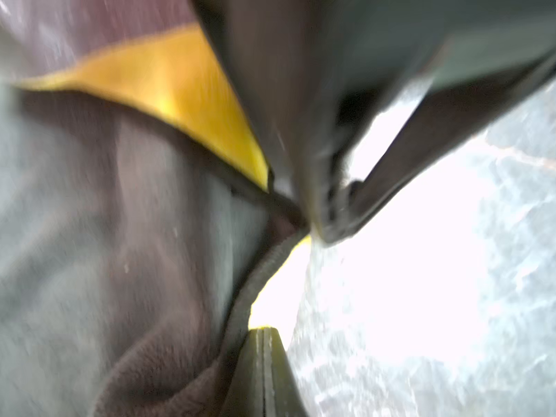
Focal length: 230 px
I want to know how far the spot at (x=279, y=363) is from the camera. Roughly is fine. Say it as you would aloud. Seven centimetres.
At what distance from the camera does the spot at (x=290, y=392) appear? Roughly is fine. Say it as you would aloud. Six centimetres.
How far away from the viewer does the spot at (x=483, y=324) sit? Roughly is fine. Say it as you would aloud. Twelve centimetres.
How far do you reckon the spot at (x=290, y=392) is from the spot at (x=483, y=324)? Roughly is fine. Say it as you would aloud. Eleven centimetres.
